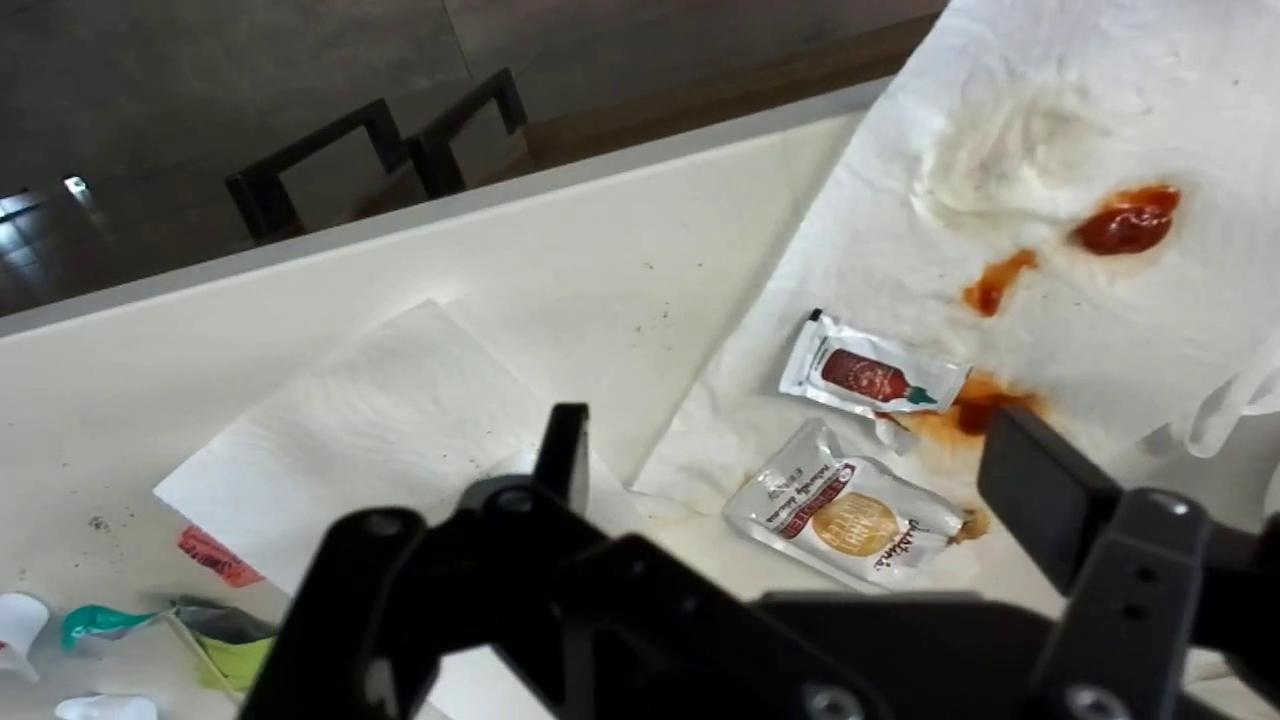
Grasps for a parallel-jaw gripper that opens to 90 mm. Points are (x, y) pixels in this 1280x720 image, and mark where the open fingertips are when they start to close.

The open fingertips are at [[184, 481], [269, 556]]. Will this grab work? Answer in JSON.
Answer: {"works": false, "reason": "too_narrow"}

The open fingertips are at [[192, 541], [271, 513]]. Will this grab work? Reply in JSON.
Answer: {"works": true}

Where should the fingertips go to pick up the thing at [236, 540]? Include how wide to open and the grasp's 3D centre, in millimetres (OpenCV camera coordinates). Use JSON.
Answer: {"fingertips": [[202, 549], [255, 488]], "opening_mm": 54, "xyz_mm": [-202, 77, 356]}

